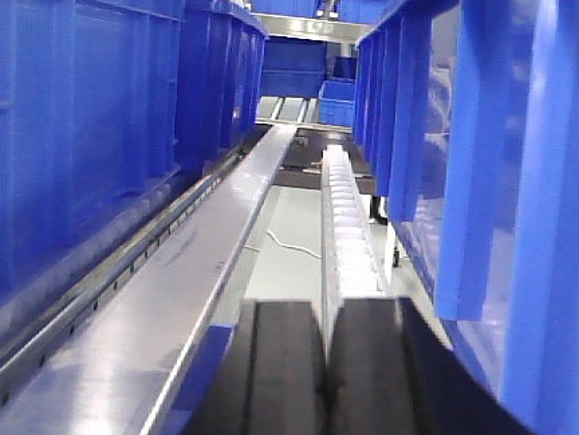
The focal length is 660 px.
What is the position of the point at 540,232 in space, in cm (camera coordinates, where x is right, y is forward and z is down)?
(6.2, 16.3, 0.4)

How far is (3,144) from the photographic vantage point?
272 millimetres

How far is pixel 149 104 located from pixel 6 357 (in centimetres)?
24.0

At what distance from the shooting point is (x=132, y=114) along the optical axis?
1.453ft

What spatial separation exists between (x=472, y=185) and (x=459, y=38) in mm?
54

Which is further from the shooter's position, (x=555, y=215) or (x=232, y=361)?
(x=555, y=215)

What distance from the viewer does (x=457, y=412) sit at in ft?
0.254

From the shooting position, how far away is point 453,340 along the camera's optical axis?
0.290 m

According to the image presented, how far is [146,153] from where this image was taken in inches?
19.21

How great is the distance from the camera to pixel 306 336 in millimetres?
98

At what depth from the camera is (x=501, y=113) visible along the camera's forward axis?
0.215 metres

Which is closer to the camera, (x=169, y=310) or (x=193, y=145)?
(x=169, y=310)

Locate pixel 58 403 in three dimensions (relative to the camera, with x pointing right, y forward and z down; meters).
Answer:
(-0.074, 0.226, 0.060)

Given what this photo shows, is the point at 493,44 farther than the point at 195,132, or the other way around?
the point at 195,132

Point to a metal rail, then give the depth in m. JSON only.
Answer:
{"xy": [164, 306], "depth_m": 0.297}

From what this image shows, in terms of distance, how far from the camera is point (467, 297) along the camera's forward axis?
0.865 feet
